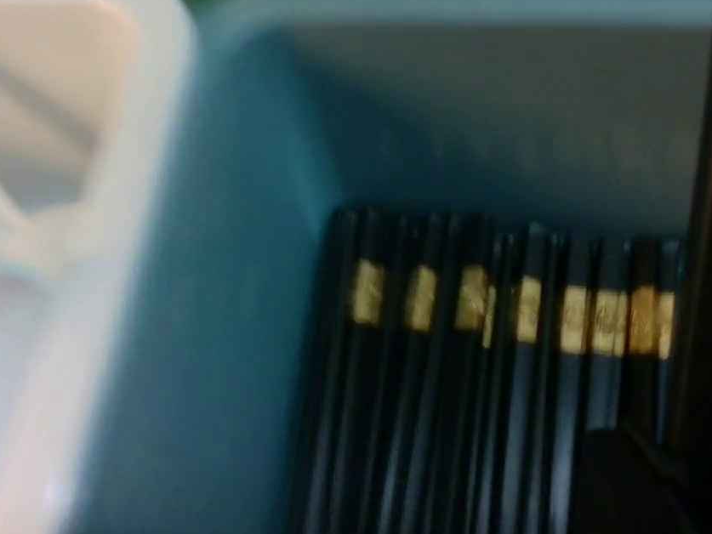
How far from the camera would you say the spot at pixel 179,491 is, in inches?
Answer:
The camera is 7.0 in from the spot at pixel 179,491.
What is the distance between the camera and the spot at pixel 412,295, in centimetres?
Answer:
Roughly 22.7 cm.
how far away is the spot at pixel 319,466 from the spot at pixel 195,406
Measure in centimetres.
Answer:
4.3 cm or so.
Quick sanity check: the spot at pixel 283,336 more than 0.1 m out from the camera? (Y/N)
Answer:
Y
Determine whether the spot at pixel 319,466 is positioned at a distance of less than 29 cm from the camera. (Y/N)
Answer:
Y
